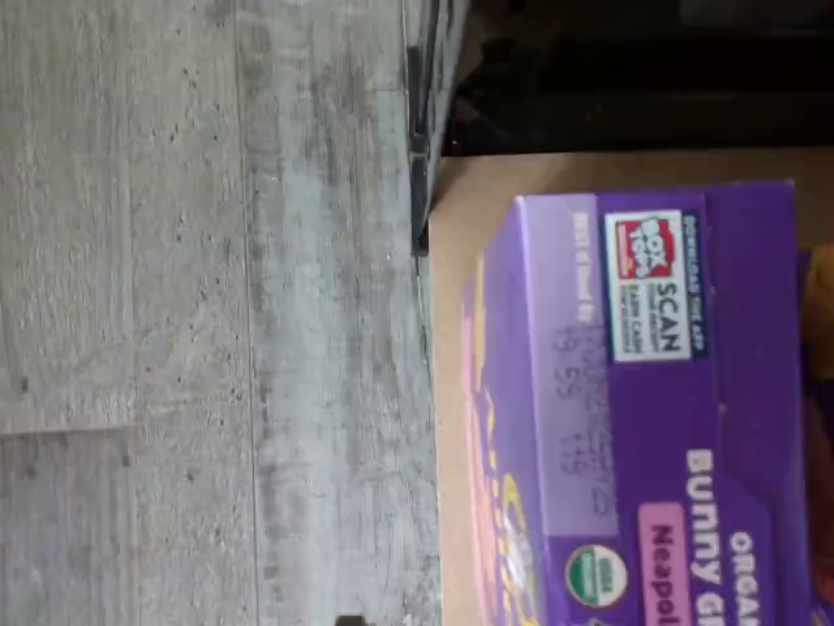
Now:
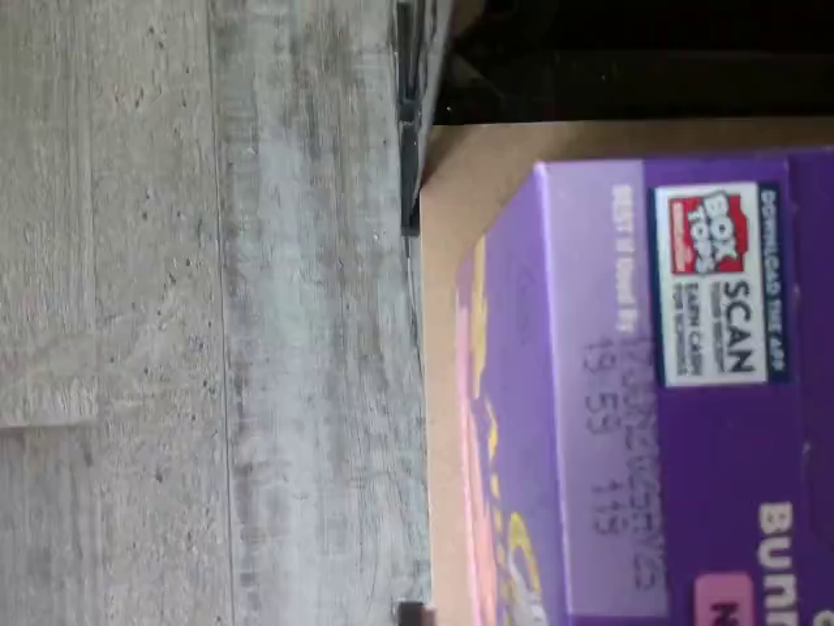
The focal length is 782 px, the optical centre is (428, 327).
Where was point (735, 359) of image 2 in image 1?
[666, 341]
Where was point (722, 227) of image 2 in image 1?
[655, 243]
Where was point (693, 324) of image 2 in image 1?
[635, 315]
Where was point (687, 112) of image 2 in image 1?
[667, 144]
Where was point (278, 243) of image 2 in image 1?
[299, 263]
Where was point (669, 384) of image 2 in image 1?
[617, 360]
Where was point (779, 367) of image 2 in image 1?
[700, 347]
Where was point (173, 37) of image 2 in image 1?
[205, 77]
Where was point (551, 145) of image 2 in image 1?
[544, 174]
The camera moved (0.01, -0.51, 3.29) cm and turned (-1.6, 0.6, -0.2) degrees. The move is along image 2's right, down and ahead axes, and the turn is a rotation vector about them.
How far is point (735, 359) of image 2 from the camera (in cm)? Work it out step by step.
In image 1: (666, 341)
Lens distortion: small
Corrected for the turn = (666, 341) rotated by (1.6, -0.6, 0.2) degrees = (657, 320)
Shift in x = 657 - 735 = -78 px
Pixels from centre = 657 - 428 = 229 px
Depth = (focal length * move right - pixels from centre * move ahead) / shift = (782 * 0.01 - 229 * 3.29) / (-78) = (7.82 - 753.41) / (-78) = -745.59 / (-78) = 9.6 cm
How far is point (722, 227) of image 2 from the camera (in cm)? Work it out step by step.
In image 1: (655, 243)
Lens distortion: small
Corrected for the turn = (655, 243) rotated by (1.6, -0.6, 0.2) degrees = (647, 222)
Shift in x = 647 - 722 = -75 px
Pixels from centre = 647 - 428 = 219 px
Depth = (focal length * move right - pixels from centre * move ahead) / shift = (782 * 0.01 - 219 * 3.29) / (-75) = (7.82 - 720.51) / (-75) = -712.69 / (-75) = 9.5 cm
